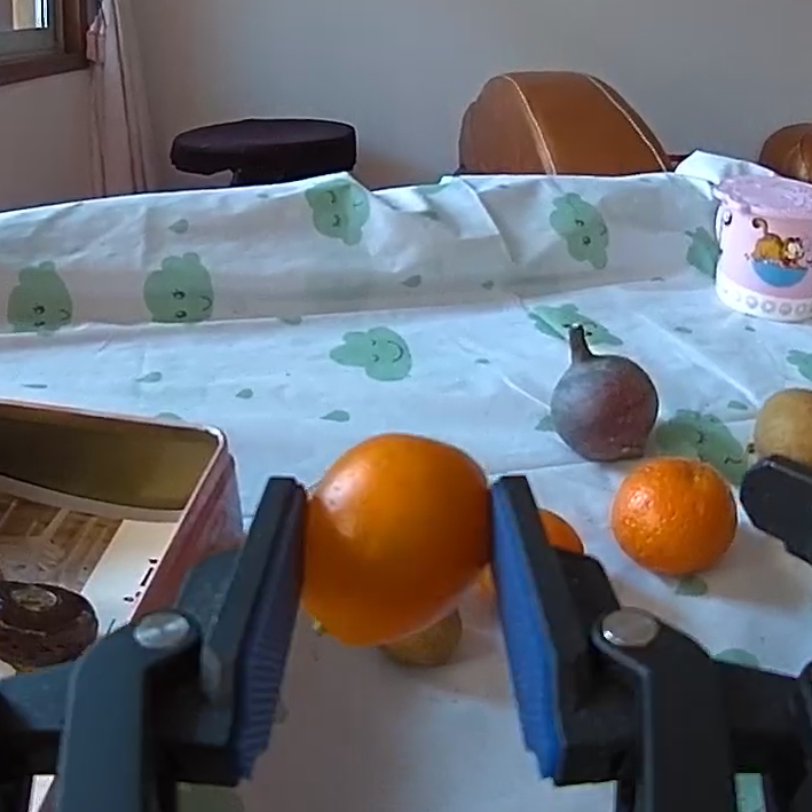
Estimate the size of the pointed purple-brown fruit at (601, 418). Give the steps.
Physical size ≈ 4.7 cm
Endpoints: (590, 461), (618, 356)
Apparent size = √((618 - 590)² + (461 - 356)²) = 109 px
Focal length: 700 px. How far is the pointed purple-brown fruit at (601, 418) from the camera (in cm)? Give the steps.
Depth = focal length × physical size / apparent size = 700 × 4.7 / 109 = 30.2 cm
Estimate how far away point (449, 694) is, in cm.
18.5
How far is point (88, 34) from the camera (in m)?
2.082
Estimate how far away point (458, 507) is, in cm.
11.3
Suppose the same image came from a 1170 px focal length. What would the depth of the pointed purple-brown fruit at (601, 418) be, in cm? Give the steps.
Depth = focal length × physical size / apparent size = 1170 × 4.7 / 109 = 50.4 cm
